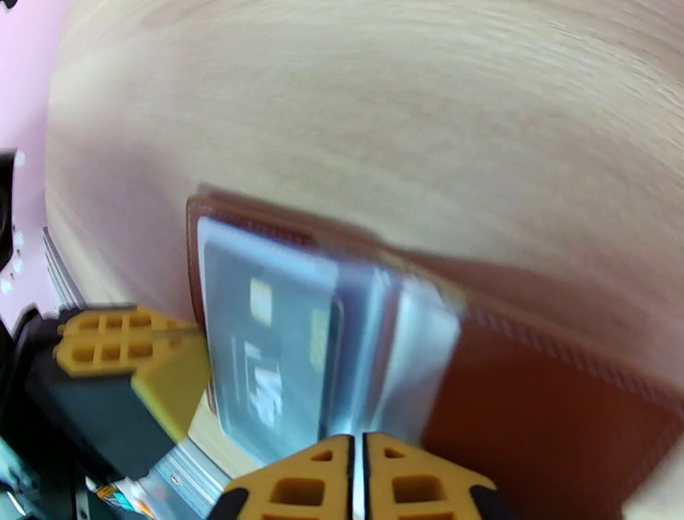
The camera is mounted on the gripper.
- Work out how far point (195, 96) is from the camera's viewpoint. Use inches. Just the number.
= 4.3
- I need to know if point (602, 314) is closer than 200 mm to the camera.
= Yes.
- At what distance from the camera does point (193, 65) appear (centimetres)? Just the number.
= 10.7
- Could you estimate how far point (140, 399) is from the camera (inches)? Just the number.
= 3.8
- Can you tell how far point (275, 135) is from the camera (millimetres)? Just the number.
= 95
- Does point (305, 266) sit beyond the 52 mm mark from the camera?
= Yes.
